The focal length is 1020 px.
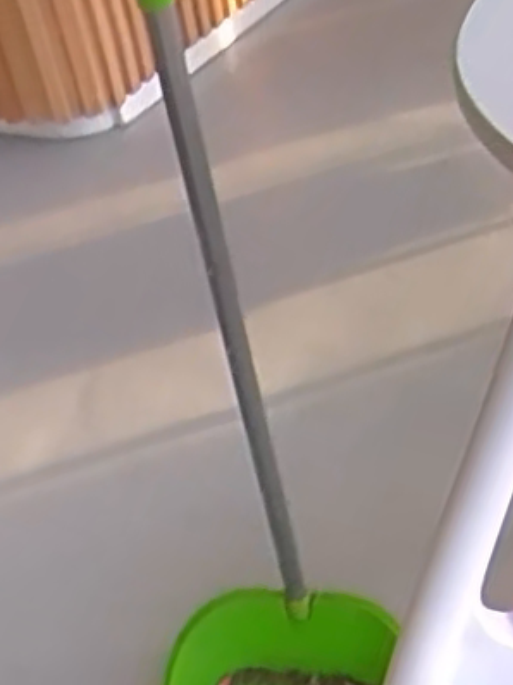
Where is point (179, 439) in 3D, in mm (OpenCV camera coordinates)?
(-106, 136, 1422)

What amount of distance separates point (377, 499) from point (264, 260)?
537 millimetres

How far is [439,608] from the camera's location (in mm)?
483

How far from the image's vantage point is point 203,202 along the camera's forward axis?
2.504 feet

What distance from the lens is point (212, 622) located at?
105.2 cm

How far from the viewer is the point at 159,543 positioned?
4.048 ft

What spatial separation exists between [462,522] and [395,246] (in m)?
1.36

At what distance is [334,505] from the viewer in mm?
1655

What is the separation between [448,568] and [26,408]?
3.936 feet

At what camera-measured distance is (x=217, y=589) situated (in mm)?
1095

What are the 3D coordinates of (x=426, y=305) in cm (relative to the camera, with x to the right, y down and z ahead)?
(28.9, -6.2, 173.2)

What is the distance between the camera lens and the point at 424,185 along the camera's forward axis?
1.88 m

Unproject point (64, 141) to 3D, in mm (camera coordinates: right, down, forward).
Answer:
(-445, -464, 2420)

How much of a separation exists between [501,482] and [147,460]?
977 millimetres

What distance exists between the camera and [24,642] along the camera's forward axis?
1.19 meters

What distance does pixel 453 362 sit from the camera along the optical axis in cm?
147.4

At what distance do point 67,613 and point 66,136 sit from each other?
4.708ft
